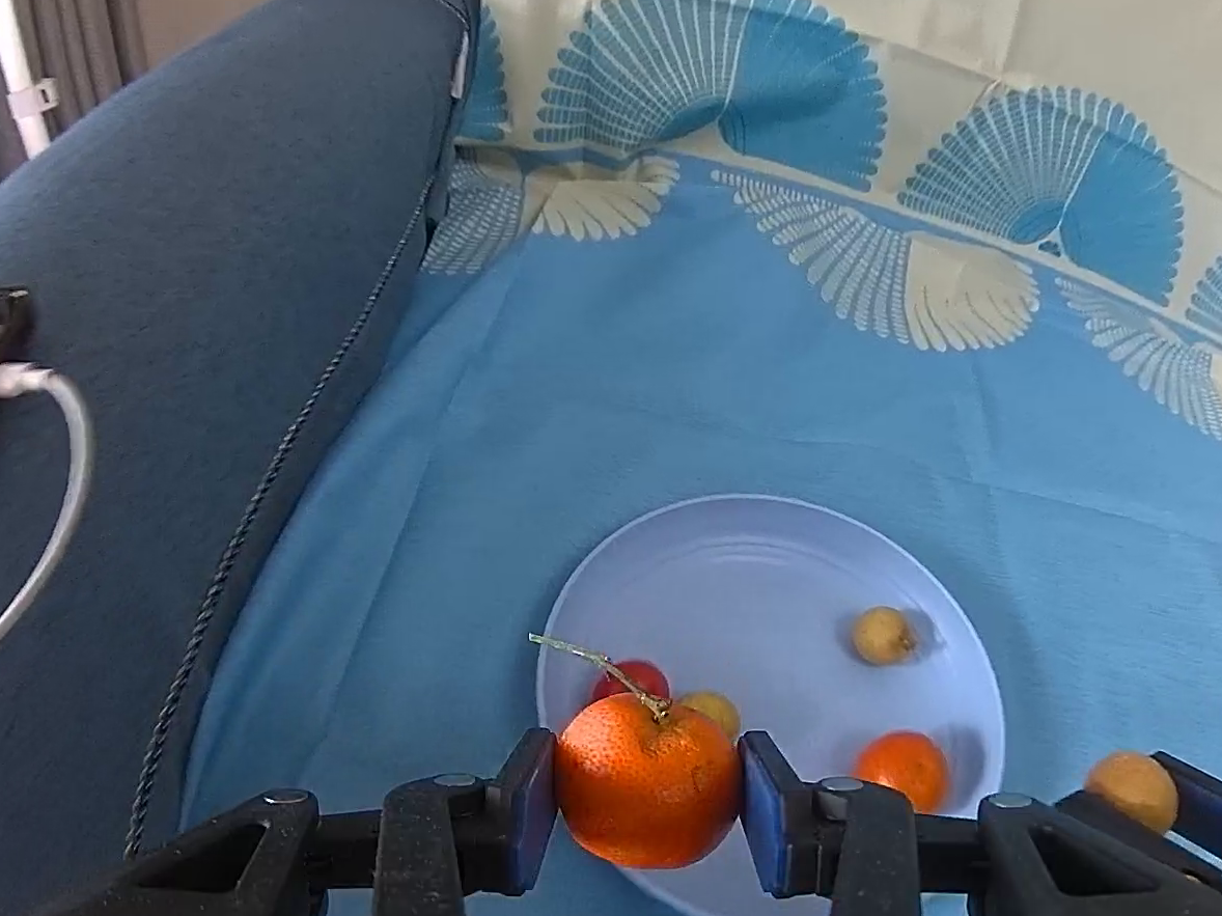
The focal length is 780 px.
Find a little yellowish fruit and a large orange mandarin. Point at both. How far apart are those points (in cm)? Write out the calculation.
Little yellowish fruit: pixel (883, 638), depth ≈ 31.7 cm
Large orange mandarin: pixel (647, 793), depth ≈ 12.7 cm
Gap in the image plane ≈ 9.9 cm
Depth gap = 31.7 - 12.7 = 19.0 cm
Total distance = √(gap in the image plane² + depth gap²) = √(9.9² + 19.0²) = 21.4 cm
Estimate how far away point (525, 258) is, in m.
0.444
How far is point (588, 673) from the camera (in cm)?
29.7
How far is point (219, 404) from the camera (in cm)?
25.7
